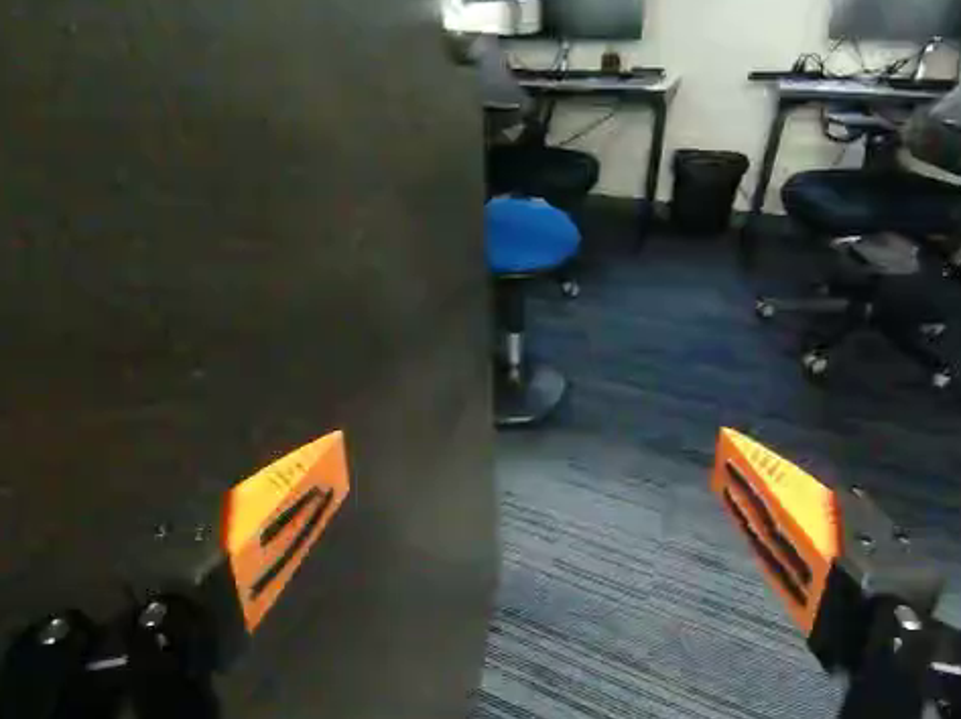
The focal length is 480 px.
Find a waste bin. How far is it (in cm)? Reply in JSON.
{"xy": [708, 189], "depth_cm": 247.4}
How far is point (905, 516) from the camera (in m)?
1.118
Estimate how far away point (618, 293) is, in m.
2.064
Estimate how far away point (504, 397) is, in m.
1.376
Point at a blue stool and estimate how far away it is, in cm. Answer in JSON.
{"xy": [529, 238], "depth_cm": 111.4}
